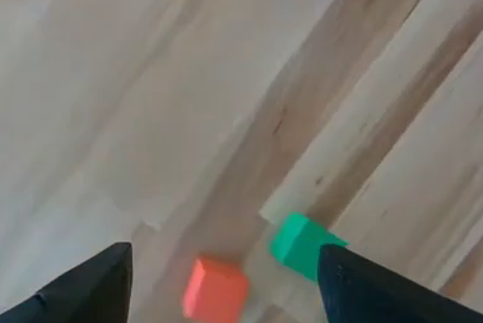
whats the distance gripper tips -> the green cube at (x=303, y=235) I'd put it at 14.1 centimetres.
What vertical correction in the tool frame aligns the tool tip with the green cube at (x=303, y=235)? The gripper should go 5.0 centimetres down.
